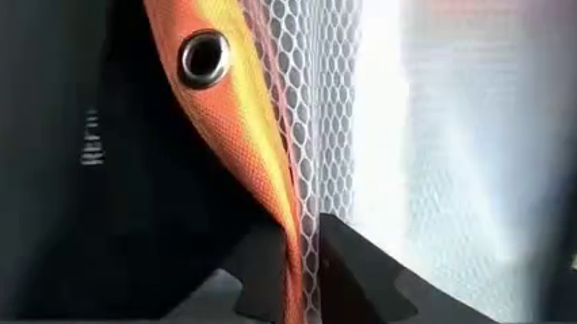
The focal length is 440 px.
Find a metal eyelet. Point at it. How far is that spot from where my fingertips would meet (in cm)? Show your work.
Where the fingertips would meet: at (301, 233), depth: about 11.0 cm
Metal eyelet: at (203, 56), depth: about 9.3 cm
Ahead = object depth - fingertip depth = 9.3 - 11.0 = -1.7 cm
Right of the fingertips: about -2.2 cm
Down from the fingertips: about -4.0 cm
Distance = sqrt(ahead^2 + right^2 + down^2) = sqrt((-1.7)^2 + (-2.2)^2 + (-4.0)^2) = 4.9 cm
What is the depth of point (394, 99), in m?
0.139
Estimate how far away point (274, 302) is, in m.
0.063
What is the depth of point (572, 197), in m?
0.162
